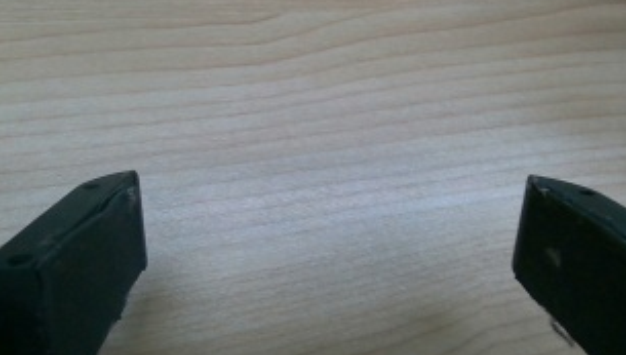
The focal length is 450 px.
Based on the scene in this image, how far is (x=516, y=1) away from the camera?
0.579 ft

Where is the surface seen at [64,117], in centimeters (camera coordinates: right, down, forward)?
(-7.0, -1.7, 12.0)

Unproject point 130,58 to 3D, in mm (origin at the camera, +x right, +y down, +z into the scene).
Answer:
(-57, -37, 134)

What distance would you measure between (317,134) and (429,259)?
0.047m

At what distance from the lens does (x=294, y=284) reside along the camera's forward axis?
110 millimetres

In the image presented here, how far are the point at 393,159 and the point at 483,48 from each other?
6.2 cm

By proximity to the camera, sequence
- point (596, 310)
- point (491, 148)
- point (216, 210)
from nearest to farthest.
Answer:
point (596, 310) → point (216, 210) → point (491, 148)

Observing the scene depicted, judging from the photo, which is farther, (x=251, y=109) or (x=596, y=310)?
(x=251, y=109)

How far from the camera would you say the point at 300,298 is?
0.109 metres

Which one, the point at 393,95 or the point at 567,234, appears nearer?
the point at 567,234

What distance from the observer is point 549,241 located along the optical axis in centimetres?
8.3

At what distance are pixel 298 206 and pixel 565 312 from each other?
64mm

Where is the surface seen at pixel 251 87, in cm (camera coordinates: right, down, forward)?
(-1.9, -2.8, 13.6)

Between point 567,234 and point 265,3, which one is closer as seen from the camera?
point 567,234

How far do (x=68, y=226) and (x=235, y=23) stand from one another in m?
0.101

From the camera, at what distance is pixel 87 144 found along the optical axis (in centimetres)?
11.8

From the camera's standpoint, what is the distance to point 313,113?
13.5 cm

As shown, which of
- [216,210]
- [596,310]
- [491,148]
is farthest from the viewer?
[491,148]

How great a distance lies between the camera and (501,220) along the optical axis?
0.419 feet

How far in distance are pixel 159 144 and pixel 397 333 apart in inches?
3.12

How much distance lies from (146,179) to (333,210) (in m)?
0.051

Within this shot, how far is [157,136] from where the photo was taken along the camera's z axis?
123mm

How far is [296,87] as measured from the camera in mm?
139
